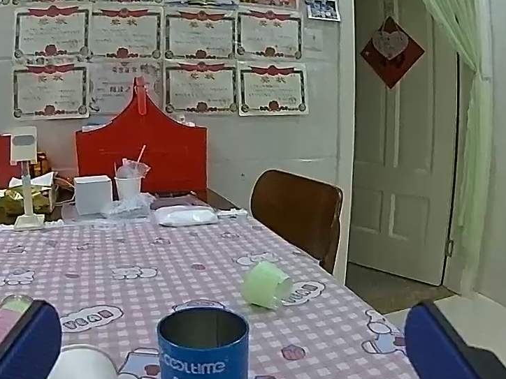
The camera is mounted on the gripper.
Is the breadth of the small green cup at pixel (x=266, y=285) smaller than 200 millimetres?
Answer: Yep
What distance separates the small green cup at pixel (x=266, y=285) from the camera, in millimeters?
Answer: 543
